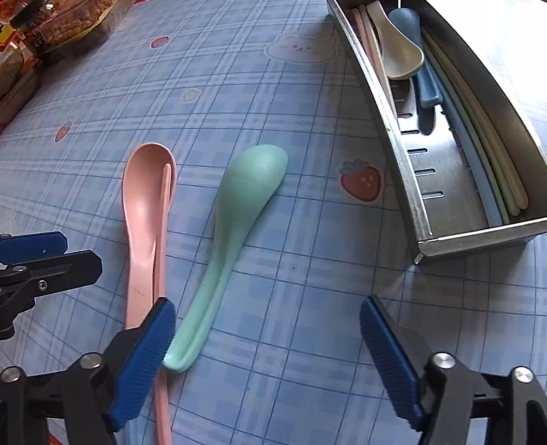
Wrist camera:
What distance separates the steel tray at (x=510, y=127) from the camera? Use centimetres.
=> 13.9
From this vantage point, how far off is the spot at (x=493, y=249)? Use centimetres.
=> 14.0
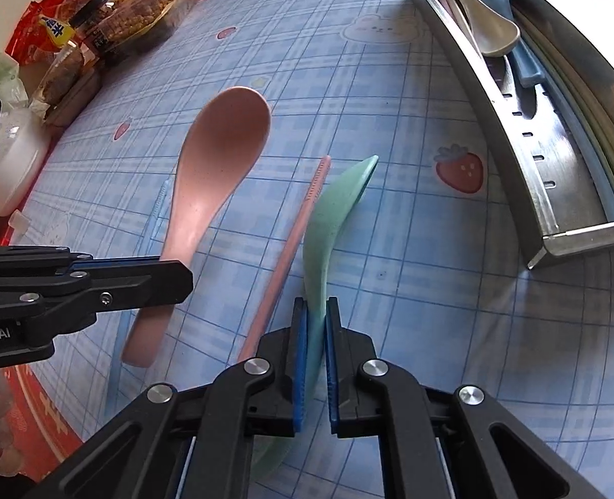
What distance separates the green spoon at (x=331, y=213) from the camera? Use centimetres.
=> 12.8
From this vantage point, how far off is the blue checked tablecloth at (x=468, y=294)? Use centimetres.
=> 11.7
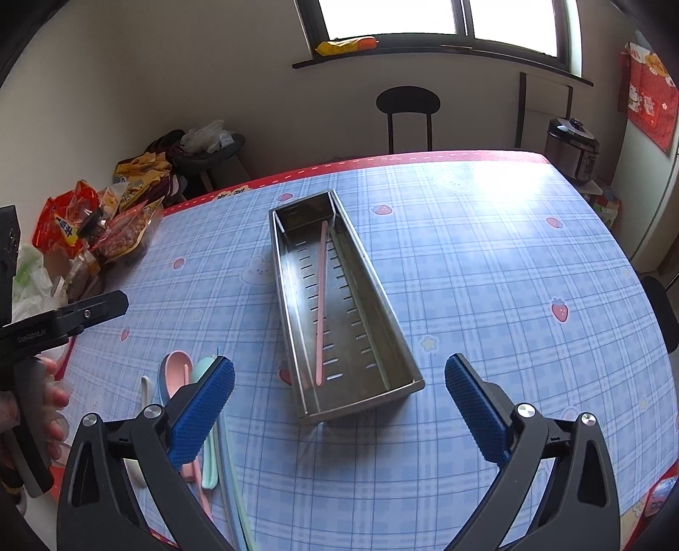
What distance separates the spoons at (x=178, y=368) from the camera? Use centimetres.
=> 24.6
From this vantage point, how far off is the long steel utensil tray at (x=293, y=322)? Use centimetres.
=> 25.3
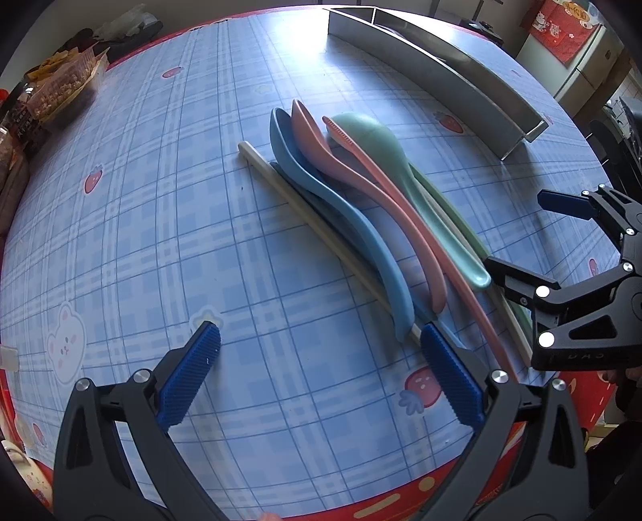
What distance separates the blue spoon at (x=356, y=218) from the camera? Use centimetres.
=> 11.3
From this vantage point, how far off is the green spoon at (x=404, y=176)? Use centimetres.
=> 13.6
